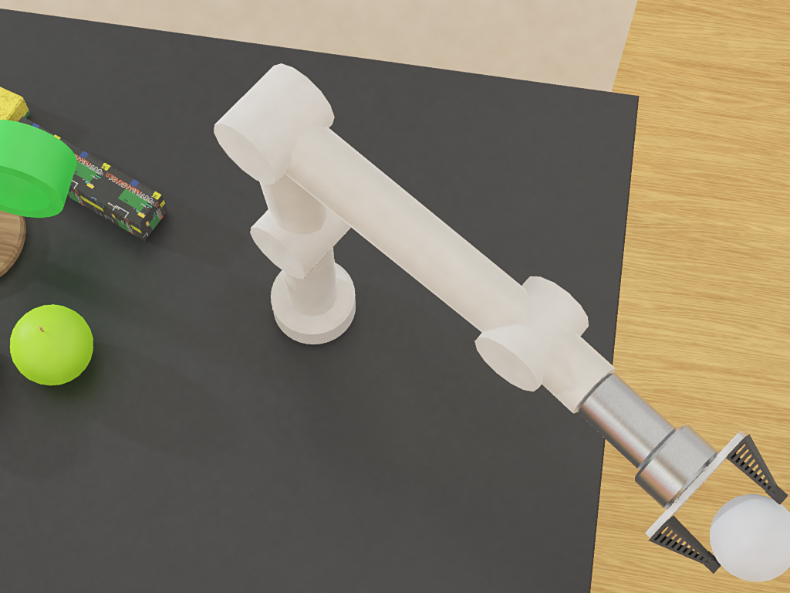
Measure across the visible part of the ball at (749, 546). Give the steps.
Physical span ≈ 6.5 cm
Opposite edges: (749, 494), (749, 581)
Span in pixels = 581 - 494 = 87 px
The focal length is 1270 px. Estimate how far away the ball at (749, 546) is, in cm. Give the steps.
Distance from the camera = focal length × physical span / span in pixels = 1270 × 6.5 / 87 = 94.9 cm
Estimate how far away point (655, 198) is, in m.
2.28
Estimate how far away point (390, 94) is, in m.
1.42
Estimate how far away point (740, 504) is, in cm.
97.2
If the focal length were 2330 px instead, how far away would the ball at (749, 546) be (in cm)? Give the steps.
Distance from the camera = focal length × physical span / span in pixels = 2330 × 6.5 / 87 = 174.1 cm
